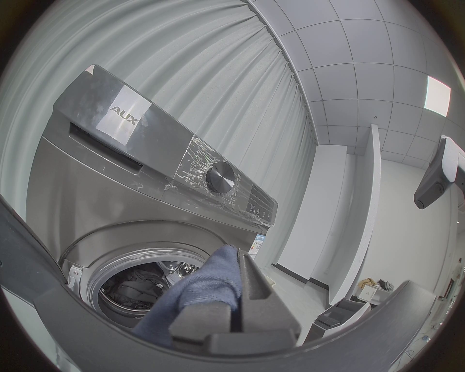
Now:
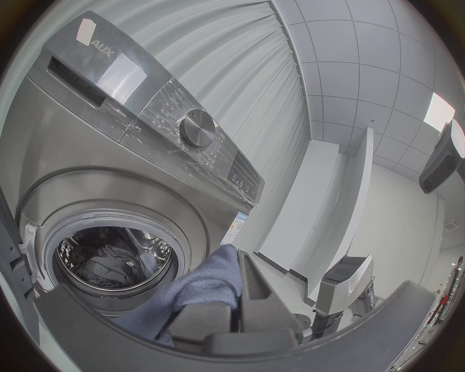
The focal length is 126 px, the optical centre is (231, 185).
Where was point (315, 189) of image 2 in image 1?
[328, 195]
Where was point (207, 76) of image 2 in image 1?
[212, 102]
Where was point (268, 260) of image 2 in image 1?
[287, 271]
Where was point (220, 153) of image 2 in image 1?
[239, 191]
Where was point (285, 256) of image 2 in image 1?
[304, 265]
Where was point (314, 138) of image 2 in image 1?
[321, 143]
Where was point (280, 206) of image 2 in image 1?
[294, 215]
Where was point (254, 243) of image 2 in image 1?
[272, 255]
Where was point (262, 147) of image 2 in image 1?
[271, 161]
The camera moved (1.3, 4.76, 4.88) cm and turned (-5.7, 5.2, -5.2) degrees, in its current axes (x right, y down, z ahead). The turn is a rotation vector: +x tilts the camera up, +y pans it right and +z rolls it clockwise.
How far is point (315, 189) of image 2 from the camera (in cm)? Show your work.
Match in image 1: (328, 195)
Lens distortion: too large to triangulate
Depth by eye ≈ 235.5 cm
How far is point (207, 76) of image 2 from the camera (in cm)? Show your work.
Match in image 1: (212, 102)
Lens distortion: too large to triangulate
Depth by eye ≈ 63.4 cm
